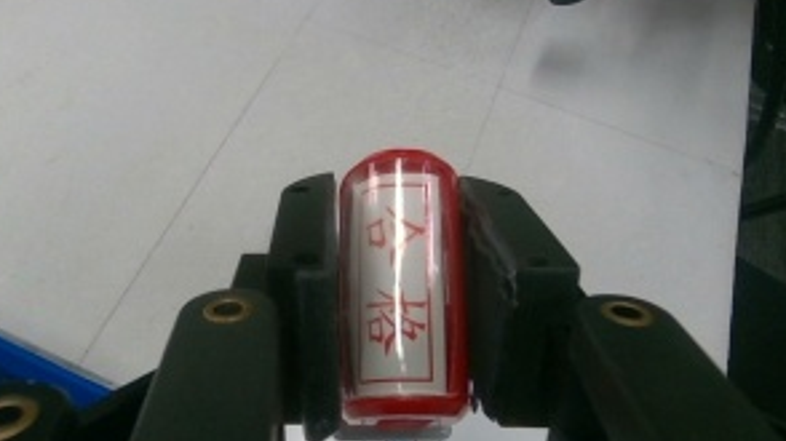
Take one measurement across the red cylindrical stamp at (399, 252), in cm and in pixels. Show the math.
Physical size ~ 4.9 cm
Endpoints: (396, 150), (406, 425)
Size in pixels = sqrt((406 - 396)**2 + (425 - 150)**2) = 275 px
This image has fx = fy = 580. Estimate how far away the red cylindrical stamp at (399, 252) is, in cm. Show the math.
Distance from the camera = focal length * physical size / size in pixels = 580 * 4.9 / 275 = 10.3 cm
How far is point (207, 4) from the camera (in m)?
0.262
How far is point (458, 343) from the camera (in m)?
0.099
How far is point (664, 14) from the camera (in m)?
0.289
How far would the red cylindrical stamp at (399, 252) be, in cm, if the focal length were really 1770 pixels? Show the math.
Distance from the camera = focal length * physical size / size in pixels = 1770 * 4.9 / 275 = 31.5 cm
